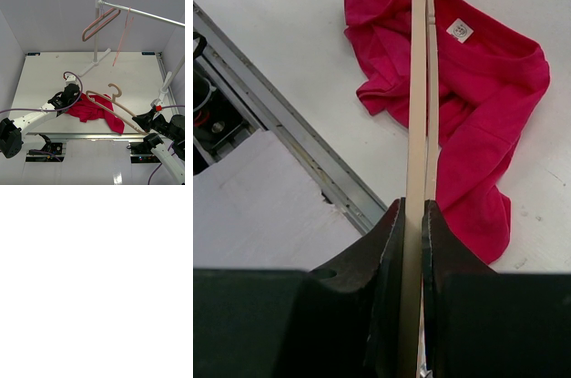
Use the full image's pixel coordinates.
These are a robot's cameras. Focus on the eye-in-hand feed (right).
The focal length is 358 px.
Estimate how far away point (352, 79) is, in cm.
51.1
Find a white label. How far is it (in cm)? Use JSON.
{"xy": [459, 29], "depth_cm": 41.8}
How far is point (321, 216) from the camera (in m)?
0.427
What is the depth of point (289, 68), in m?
0.545
